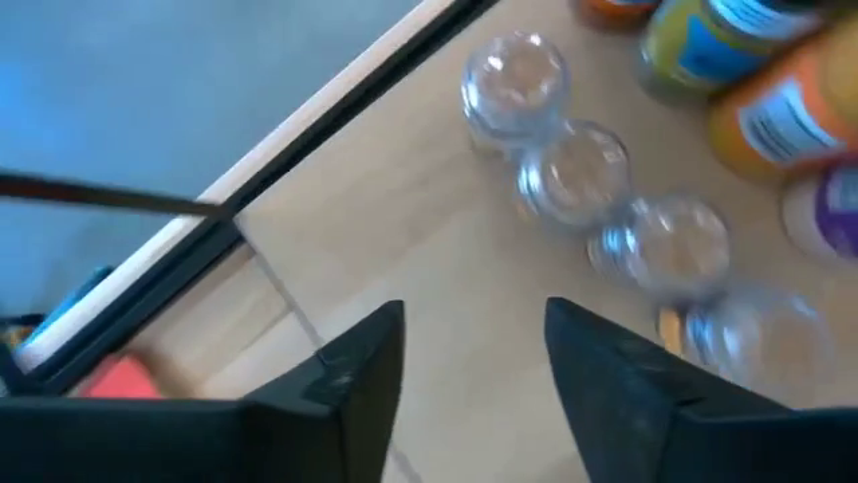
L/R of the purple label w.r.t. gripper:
right
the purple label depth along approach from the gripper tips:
64 millimeters
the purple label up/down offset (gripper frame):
up 21 millimeters
